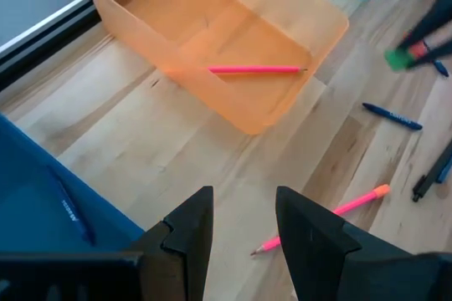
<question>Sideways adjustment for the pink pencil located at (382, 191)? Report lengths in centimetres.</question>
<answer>17.7 centimetres right, approximately.</answer>
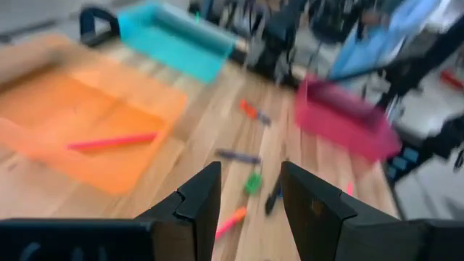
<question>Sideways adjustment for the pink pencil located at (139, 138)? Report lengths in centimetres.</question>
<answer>16.4 centimetres left, approximately.</answer>
